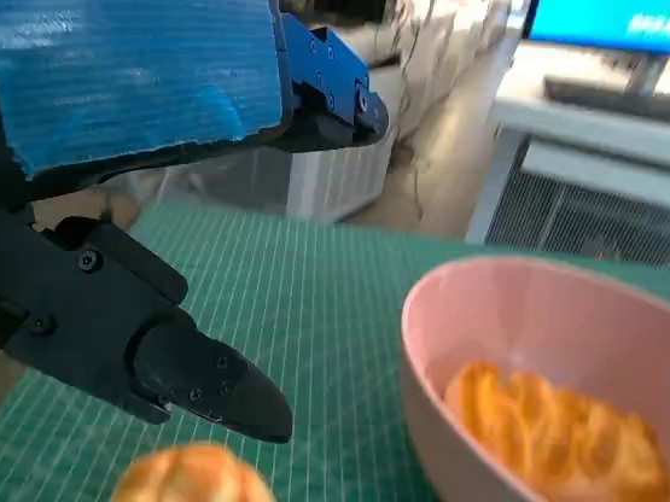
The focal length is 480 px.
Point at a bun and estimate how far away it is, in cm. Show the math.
Location: (191, 477)
Edges: (123, 472), (257, 472)
Size in pixels = 257 - 123 = 134 px
True size ≈ 6.1 cm
Distance from the camera = focal length · true size / size in pixels = 480 · 6.1 / 134 = 21.9 cm
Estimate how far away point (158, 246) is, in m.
0.43
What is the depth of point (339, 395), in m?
0.31
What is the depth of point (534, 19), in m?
1.05
